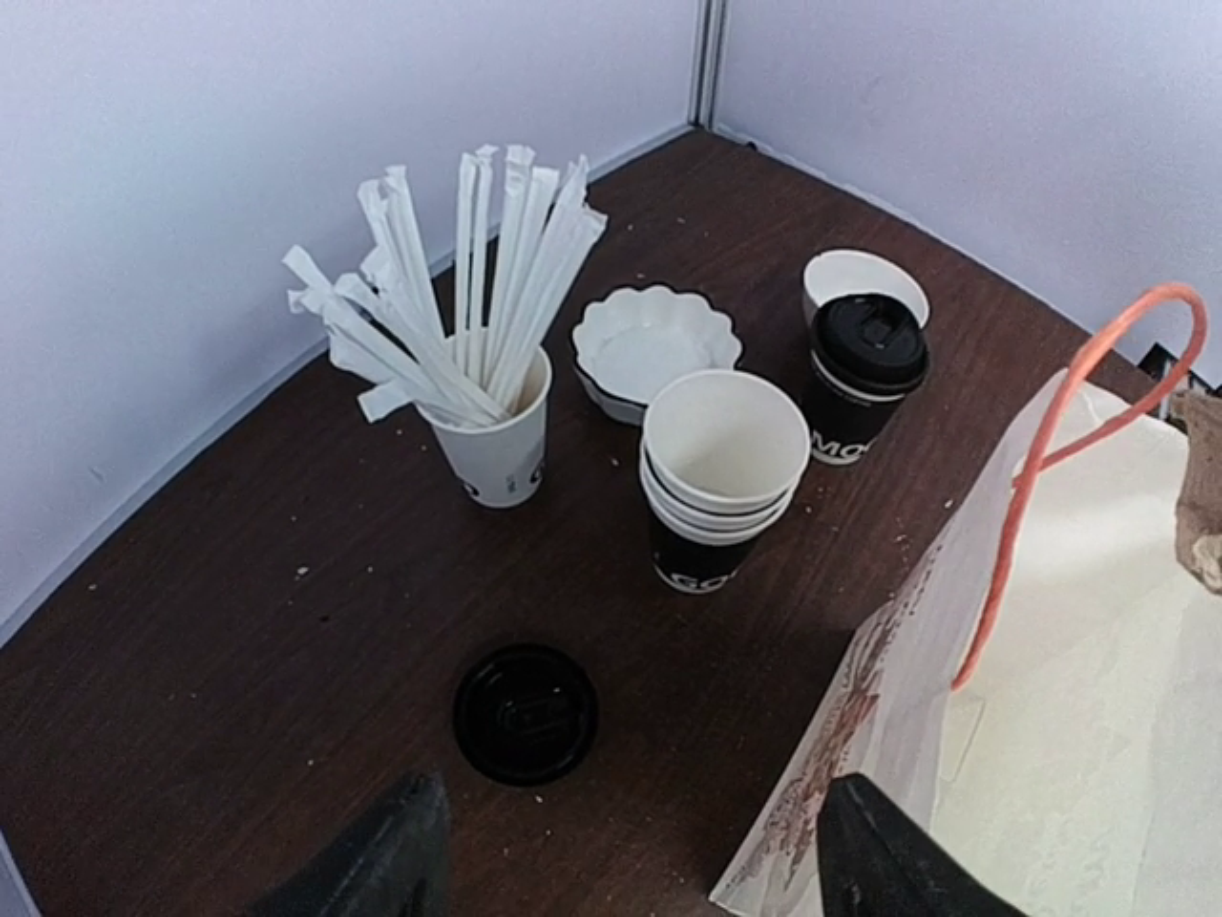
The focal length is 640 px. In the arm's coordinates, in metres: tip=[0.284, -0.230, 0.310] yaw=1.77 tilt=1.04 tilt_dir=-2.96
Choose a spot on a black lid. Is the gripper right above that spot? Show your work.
Black lid: at (527, 702)
Going straight down, the gripper lands at: (622, 857)
Error right in the picture ≈ -0.060 m
Error up in the picture ≈ 0.094 m
Picture right, in the arm's axes = (cos(yaw), sin(yaw)) = (cos(1.77), sin(1.77)) = (-0.198, 0.980)
Picture up, in the arm's axes = (-sin(yaw), cos(yaw)) = (-0.980, -0.198)
Move = error right × picture right + error up × picture up = -0.060 × (-0.198, 0.980) + 0.094 × (-0.980, -0.198) = (-0.080, -0.077) m
New position = tip + move = (0.284, -0.230) + (-0.080, -0.077) = (0.204, -0.307) m
Length of the move = √((-0.080)² + (-0.077)²) = 0.111 m
Lined up (within 0.02 m)? 0.111 ≥ 0.02, so no
